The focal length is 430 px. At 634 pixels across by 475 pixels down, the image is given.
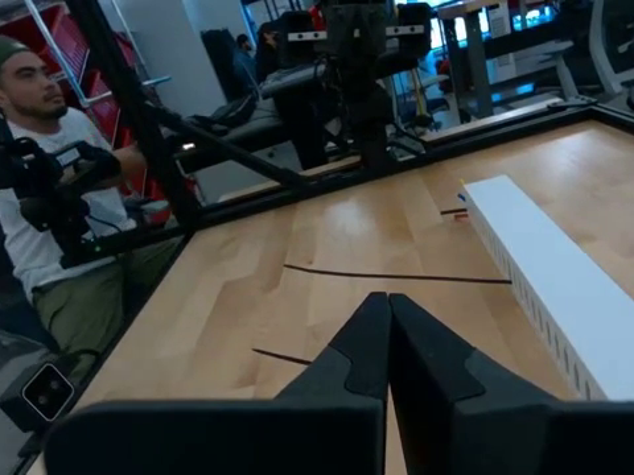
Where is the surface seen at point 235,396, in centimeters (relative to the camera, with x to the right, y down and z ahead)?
(-7.1, 14.1, 38.3)

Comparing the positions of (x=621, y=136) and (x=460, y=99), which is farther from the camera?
(x=460, y=99)

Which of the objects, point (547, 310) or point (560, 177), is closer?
point (547, 310)

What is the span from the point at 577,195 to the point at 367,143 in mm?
360

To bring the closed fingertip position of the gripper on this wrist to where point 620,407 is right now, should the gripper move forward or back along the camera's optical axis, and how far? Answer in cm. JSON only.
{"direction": "back", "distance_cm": 7.4}

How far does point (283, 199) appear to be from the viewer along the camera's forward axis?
83.2 centimetres

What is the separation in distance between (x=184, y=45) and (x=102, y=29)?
3524 millimetres

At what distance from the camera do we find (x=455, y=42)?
2532 millimetres

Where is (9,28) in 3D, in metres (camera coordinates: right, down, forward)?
(-1.772, -1.212, 2.585)

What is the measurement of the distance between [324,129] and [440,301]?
83.6 centimetres

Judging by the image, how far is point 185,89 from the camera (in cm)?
390.3

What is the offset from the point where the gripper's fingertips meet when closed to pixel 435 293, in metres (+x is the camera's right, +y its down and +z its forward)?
(0.103, 0.038, 0.321)

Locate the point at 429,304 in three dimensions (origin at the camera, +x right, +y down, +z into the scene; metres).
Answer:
(0.111, 0.066, 0.414)

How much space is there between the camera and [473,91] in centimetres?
260.1

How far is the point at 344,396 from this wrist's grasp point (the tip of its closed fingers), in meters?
0.052

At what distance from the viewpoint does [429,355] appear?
0.070m

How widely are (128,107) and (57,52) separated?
219.4 cm

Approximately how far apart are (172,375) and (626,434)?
46.7 centimetres

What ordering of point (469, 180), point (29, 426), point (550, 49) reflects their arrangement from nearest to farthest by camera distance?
point (29, 426), point (469, 180), point (550, 49)

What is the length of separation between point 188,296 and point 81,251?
378 millimetres

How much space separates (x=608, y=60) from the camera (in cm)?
217.4

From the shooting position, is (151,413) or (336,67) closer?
(151,413)

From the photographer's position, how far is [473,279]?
42.8 centimetres

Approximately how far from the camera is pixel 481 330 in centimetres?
35.7

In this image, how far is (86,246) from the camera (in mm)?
869

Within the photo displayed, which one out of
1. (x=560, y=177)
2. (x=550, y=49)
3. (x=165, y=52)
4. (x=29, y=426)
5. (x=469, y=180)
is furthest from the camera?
(x=165, y=52)

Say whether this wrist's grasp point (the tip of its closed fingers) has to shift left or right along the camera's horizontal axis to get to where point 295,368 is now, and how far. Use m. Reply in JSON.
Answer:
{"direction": "left", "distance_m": 0.037}
